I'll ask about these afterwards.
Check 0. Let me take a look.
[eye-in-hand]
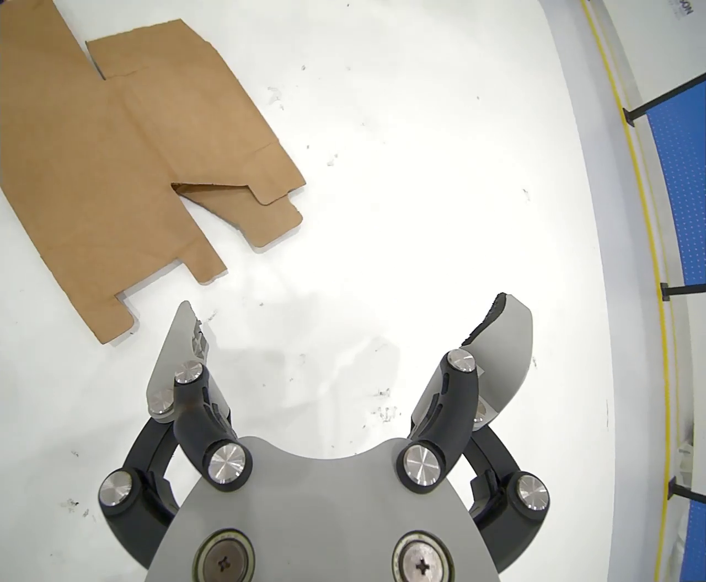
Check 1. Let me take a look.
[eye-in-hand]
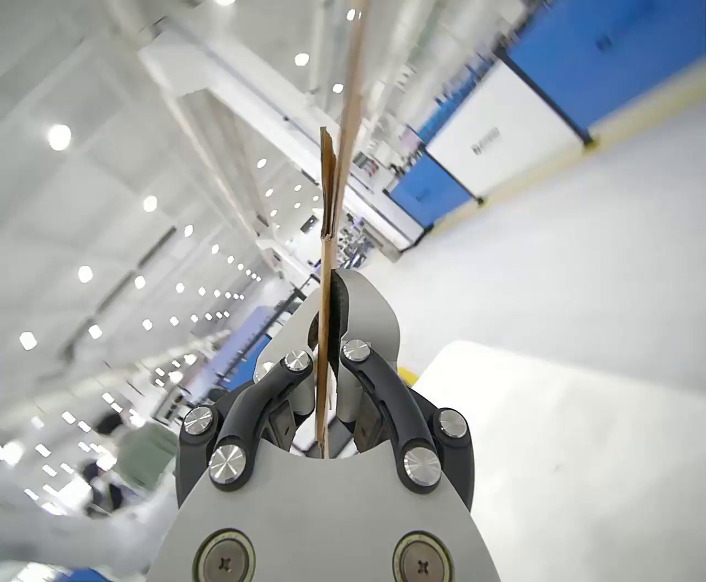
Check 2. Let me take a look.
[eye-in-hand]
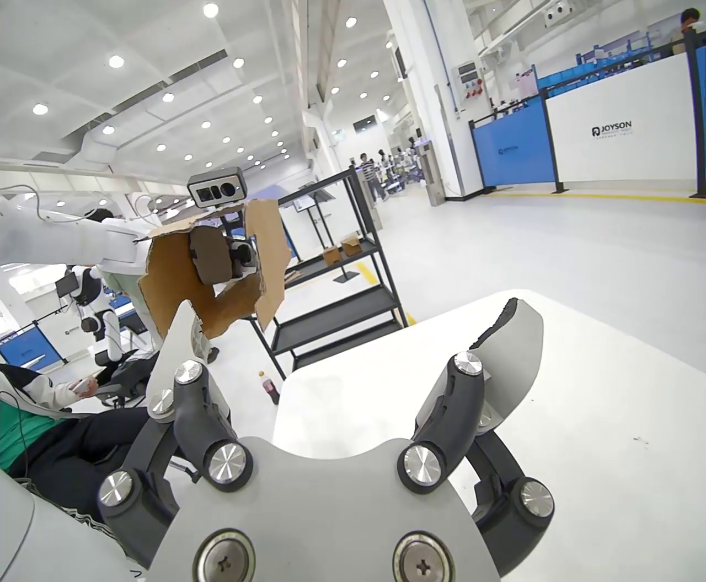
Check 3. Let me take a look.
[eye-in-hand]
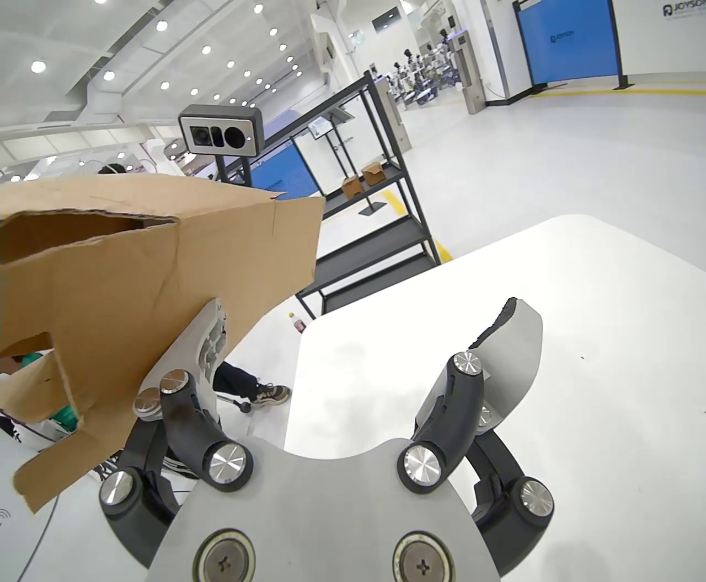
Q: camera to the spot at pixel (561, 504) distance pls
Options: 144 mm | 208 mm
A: 208 mm
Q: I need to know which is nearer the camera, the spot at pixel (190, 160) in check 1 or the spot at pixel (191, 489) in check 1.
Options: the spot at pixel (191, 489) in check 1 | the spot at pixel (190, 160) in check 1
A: the spot at pixel (191, 489) in check 1
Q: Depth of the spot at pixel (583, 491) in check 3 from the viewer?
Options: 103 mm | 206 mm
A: 206 mm
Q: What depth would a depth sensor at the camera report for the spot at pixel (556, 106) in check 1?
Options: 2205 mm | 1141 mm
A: 2205 mm
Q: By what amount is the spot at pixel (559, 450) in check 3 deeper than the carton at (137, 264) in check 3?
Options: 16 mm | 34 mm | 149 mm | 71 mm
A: 149 mm
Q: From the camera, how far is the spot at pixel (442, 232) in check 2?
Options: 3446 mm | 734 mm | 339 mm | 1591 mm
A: 3446 mm
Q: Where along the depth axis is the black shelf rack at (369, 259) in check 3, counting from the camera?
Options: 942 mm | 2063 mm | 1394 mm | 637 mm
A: 1394 mm
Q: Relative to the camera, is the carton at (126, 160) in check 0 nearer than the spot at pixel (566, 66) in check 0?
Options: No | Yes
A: Yes
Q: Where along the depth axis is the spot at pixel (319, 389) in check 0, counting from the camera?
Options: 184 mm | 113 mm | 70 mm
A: 184 mm
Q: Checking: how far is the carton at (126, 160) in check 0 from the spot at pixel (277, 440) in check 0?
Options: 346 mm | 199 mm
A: 199 mm
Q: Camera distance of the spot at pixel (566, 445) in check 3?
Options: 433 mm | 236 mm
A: 236 mm
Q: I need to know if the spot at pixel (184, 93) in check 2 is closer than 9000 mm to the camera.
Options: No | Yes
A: Yes
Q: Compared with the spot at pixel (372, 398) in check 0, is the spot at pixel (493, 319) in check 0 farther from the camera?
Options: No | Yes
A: No
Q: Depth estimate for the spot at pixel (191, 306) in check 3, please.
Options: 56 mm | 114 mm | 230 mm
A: 114 mm
